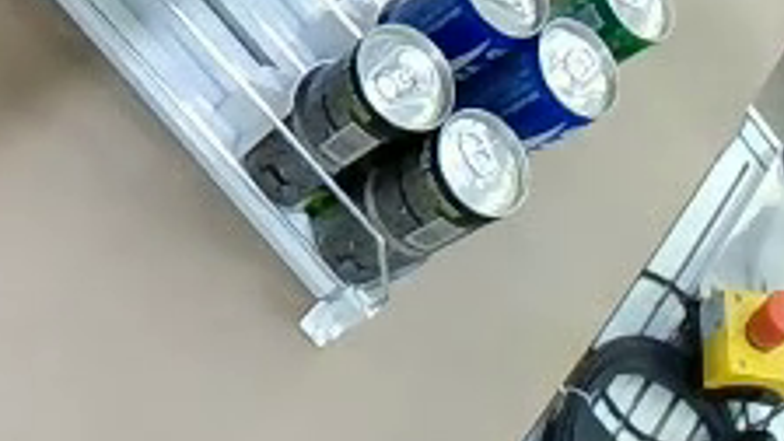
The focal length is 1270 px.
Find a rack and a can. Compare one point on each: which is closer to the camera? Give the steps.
Rack: at (211, 12), depth ≈ 66.8 cm
Can: at (376, 99), depth ≈ 54.5 cm
Compare the depths: 54.5 < 66.8
Closer to the camera: can
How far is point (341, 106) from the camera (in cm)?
56.1
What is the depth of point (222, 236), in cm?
63.6
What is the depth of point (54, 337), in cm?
57.7
